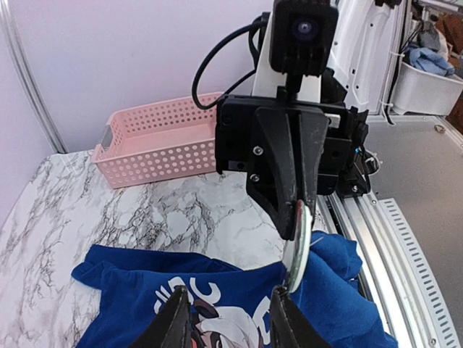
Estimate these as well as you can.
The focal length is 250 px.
(1) Whether the pink basket at (142, 156) is to the gripper's right. Return JSON.
Solution: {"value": false}
(2) If we only count the gripper's forward direction, how far is the pink basket at (142, 156) from the fingertips in cm? Return JSON.
Solution: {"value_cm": 34.1}
